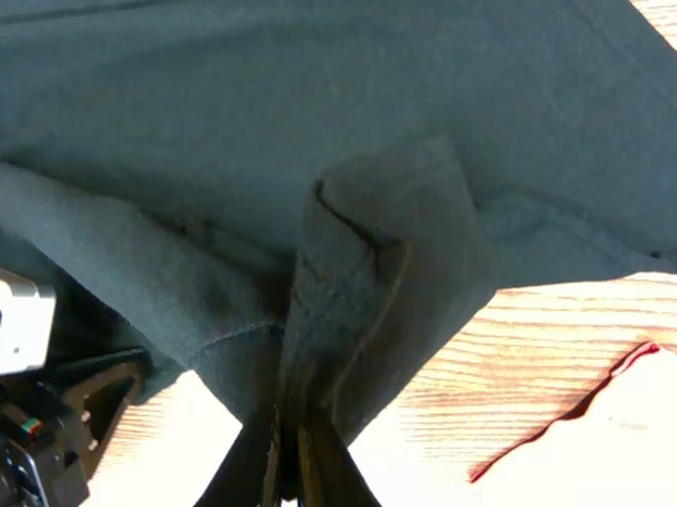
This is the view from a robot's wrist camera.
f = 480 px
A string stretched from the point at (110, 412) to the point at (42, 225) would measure 12.3 cm.
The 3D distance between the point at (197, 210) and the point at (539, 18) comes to 22.1 cm.
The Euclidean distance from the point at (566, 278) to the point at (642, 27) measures 13.7 cm.
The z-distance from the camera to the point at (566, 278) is 28.6 cm.
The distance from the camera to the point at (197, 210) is 29.6 cm.
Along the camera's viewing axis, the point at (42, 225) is 28.3 cm out.
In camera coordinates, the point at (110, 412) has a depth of 26.9 cm.
